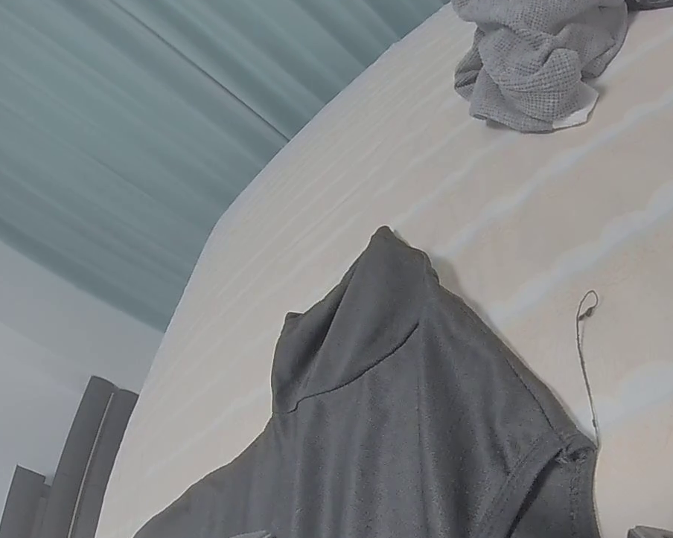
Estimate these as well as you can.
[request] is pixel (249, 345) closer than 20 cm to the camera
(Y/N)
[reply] N.
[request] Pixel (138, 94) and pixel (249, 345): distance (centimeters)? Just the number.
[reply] 155.2
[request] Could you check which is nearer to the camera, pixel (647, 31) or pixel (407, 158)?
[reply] pixel (647, 31)
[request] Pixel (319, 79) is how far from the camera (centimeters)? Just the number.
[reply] 144.8
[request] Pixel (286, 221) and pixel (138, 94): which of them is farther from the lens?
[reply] pixel (138, 94)
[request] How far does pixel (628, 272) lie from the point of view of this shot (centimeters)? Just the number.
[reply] 14.0
